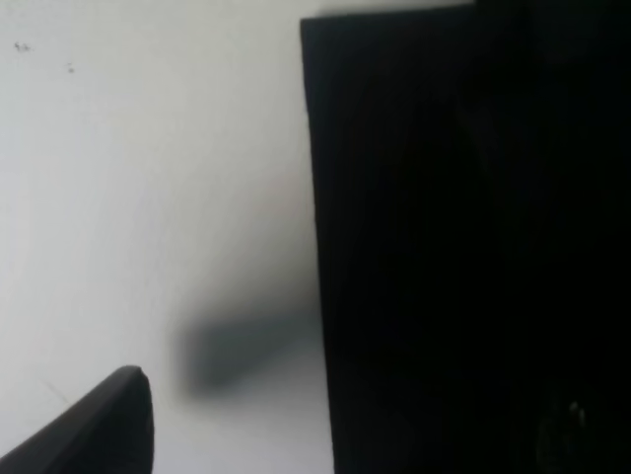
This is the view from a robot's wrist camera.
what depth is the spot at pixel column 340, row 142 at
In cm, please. 12.6 centimeters
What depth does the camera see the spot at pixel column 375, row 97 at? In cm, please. 12.3 centimeters
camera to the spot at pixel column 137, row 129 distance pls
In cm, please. 12.0 centimeters
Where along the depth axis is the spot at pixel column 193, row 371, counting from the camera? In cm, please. 14.0 centimeters
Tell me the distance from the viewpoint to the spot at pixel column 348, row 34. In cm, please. 11.7 centimeters
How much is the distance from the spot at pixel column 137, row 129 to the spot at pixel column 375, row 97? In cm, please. 4.8 centimeters
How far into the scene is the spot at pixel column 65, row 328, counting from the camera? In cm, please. 13.8 centimeters
